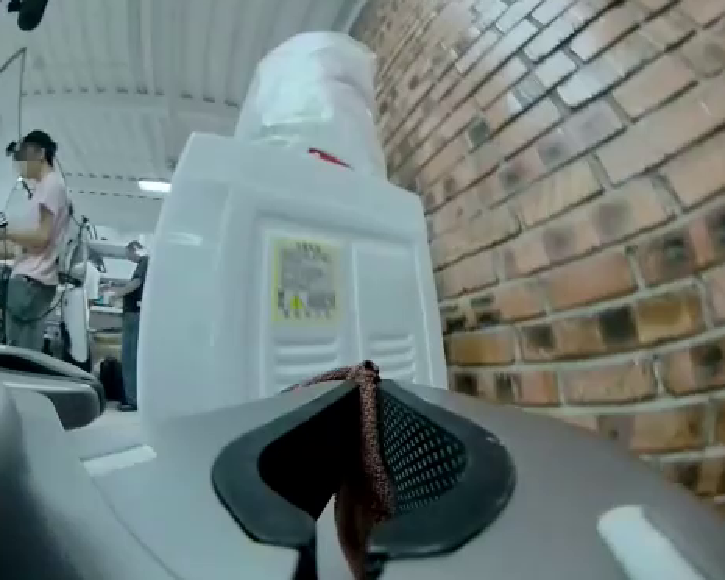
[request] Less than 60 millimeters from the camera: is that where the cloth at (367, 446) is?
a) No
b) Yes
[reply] a
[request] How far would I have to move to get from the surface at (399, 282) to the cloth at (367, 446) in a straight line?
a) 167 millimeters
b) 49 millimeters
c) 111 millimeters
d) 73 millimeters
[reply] a
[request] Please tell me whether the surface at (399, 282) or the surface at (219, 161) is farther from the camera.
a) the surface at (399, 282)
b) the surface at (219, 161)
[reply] a
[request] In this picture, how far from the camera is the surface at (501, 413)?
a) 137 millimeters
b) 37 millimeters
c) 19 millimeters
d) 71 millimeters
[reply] d
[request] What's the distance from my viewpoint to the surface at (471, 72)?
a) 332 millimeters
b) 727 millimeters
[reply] a
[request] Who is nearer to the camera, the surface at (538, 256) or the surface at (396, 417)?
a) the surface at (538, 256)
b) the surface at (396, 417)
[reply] b
